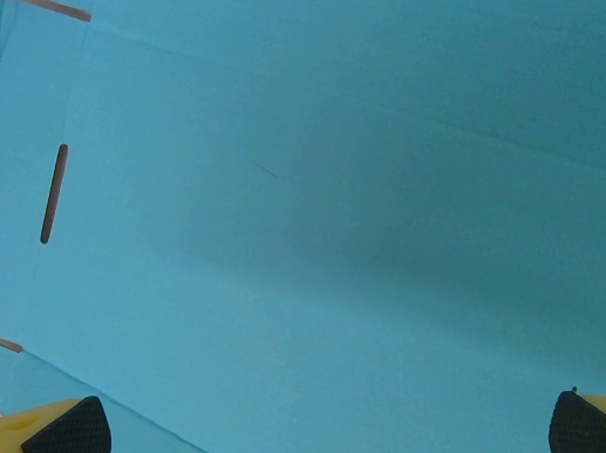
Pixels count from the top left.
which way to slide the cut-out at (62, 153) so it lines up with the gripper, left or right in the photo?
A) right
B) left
A

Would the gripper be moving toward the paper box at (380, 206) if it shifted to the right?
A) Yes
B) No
A

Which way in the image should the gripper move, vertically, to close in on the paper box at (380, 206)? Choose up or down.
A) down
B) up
B

